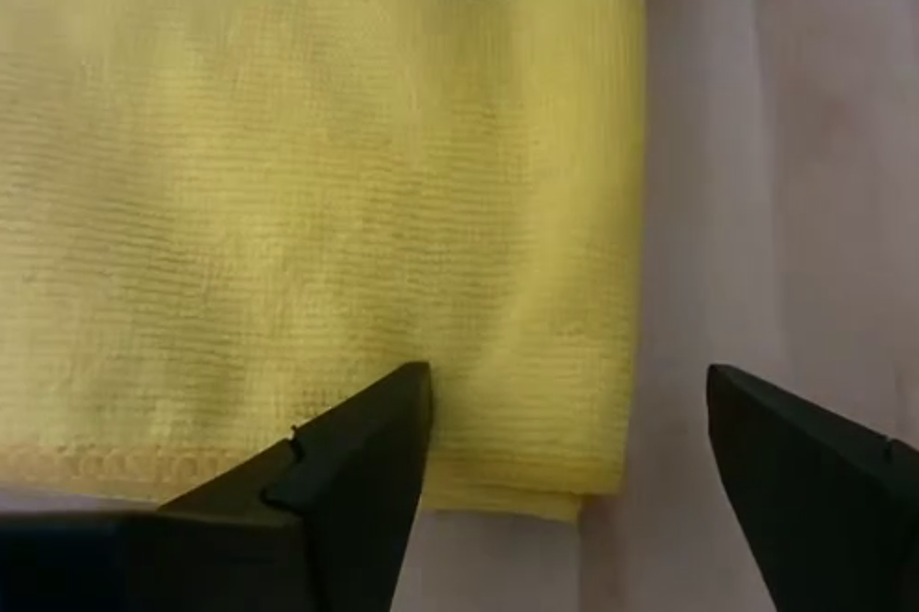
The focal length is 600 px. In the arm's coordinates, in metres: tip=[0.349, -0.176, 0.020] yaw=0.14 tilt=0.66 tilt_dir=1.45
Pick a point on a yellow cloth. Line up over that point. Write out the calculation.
Yellow cloth: at (281, 148)
Going straight down, the gripper lands at: (570, 388)
Offset right in the picture ~ -0.055 m
Offset up in the picture ~ 0.043 m
Picture right, in the arm's axes = (cos(yaw), sin(yaw)) = (cos(0.14), sin(0.14)) = (0.990, 0.140)
Picture up, in the arm's axes = (-sin(yaw), cos(yaw)) = (-0.140, 0.990)
Move = offset right * picture right + offset up * picture up = -0.055 * (0.990, 0.140) + 0.043 * (-0.140, 0.990) = (-0.060, 0.035) m
Target = tip + move = (0.349, -0.176) + (-0.060, 0.035) = (0.289, -0.141) m
Distance to move = sqrt((-0.060)**2 + 0.035**2) = 0.069 m
Lined up before the move (within 0.02 m)? 0.069 >= 0.02, so no
